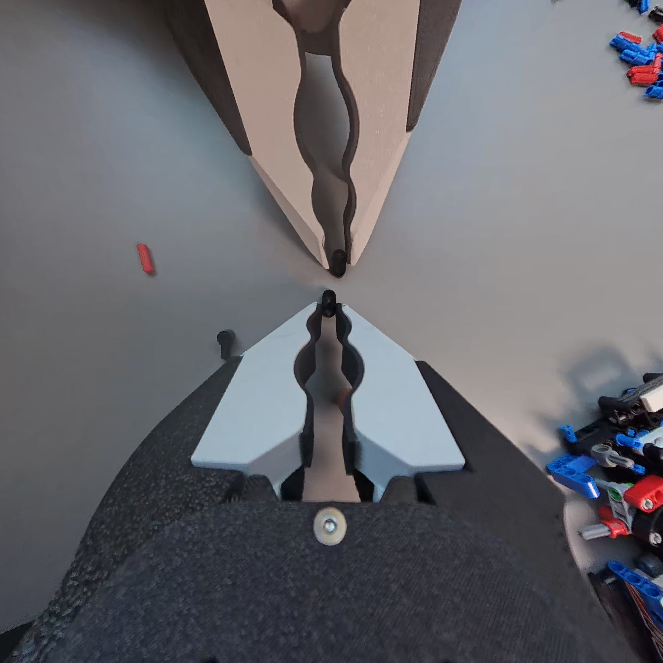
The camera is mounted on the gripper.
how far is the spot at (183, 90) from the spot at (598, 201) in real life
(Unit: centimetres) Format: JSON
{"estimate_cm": 26.0}
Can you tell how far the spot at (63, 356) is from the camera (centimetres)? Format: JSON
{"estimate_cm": 14.2}
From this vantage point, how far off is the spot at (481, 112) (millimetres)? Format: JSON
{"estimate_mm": 174}
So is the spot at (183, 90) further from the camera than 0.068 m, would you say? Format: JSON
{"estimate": true}
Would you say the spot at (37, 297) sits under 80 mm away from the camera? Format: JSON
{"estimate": false}
